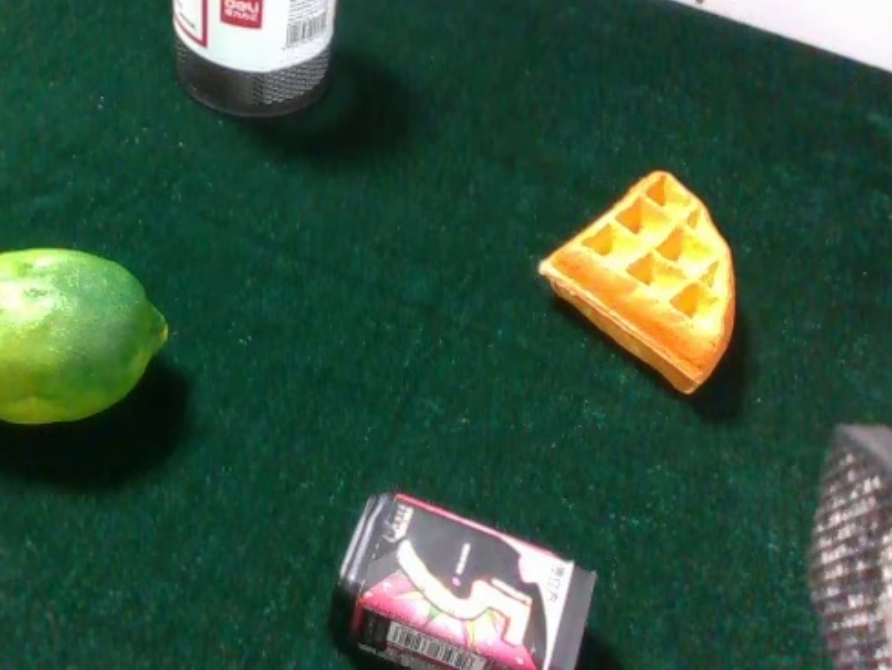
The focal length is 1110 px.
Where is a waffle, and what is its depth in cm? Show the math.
Location: (646, 272)
Edge pixels: (597, 217), (726, 346)
Apparent span = √((726 − 597)² + (346 − 217)²) = 182 px
Real span ≈ 7.7 cm
Depth = focal length × real span ÷ apparent span = 1110 × 7.7 ÷ 182 = 47.0 cm
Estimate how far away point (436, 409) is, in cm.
45.1
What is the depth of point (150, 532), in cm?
40.3
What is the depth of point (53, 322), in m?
0.390
